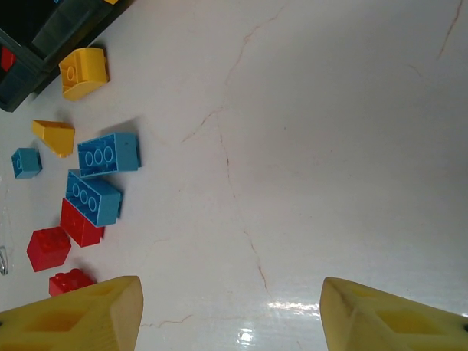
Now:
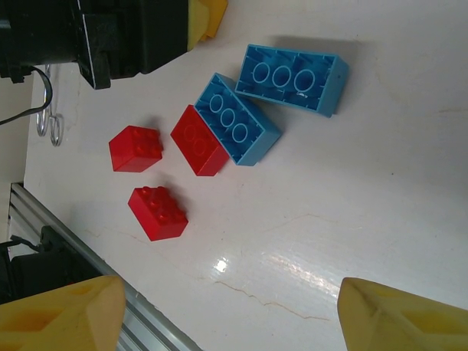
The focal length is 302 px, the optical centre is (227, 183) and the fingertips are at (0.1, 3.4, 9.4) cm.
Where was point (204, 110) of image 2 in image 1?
[72, 198]
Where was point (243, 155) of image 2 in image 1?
[97, 218]
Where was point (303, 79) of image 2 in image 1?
[108, 153]
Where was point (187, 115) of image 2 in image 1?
[64, 206]
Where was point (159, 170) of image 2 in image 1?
[72, 256]
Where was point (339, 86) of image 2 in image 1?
[132, 148]
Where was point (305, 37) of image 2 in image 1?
[113, 125]
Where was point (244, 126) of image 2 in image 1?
[93, 198]
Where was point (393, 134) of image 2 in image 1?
[170, 165]
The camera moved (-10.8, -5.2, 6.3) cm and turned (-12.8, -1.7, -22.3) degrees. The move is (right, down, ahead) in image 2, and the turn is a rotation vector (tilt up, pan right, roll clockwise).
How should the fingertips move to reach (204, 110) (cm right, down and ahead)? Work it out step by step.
Match in image 1: (72, 198)
Lens distortion: small
With the camera's turn undone = (72, 198) rotated by (12.8, 1.7, 22.3) degrees = (97, 72)
Disparity in x = 97 - 204 = -107 px
Pixels from centre = 97 - 227 = -130 px
Depth = (focal length * move right - pixels from centre * move ahead) / disparity = (302 * (-10.8) - (-130) * 6.3) / (-107) = (-3261.6 - (-819)) / (-107) = -2442.6 / (-107) = 22.8 cm
Right of the camera = (x - centre x) * depth / focal length = (204 - 227) * 22.8 / 302 = -1.7 cm
Down from the camera = (y - centre y) * depth / focal length = (110 - 183) * 22.8 / 302 = -5.5 cm
Offset = (right, down, depth) - fingertips = (-1.7, -5.5, 22.8) - (0.1, 3.4, 9.4) = (-1.8, -8.9, 13.4) cm
Between the fingers? no
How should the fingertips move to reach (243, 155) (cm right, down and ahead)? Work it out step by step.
Match in image 1: (97, 218)
Lens distortion: small
With the camera's turn undone = (97, 218) rotated by (12.8, 1.7, 22.3) degrees = (115, 101)
Disparity in x = 115 - 243 = -128 px
Pixels from centre = 115 - 227 = -112 px
Depth = (focal length * move right - pixels from centre * move ahead) / disparity = (302 * (-10.8) - (-112) * 6.3) / (-128) = (-3261.6 - (-705.6)) / (-128) = -2556 / (-128) = 20.0 cm
Right of the camera = (x - centre x) * depth / focal length = (243 - 227) * 20.0 / 302 = 1.1 cm
Down from the camera = (y - centre y) * depth / focal length = (155 - 183) * 20.0 / 302 = -1.9 cm
Offset = (right, down, depth) - fingertips = (1.1, -1.9, 20.0) - (0.1, 3.4, 9.4) = (1.0, -5.3, 10.6) cm
Between the fingers? no
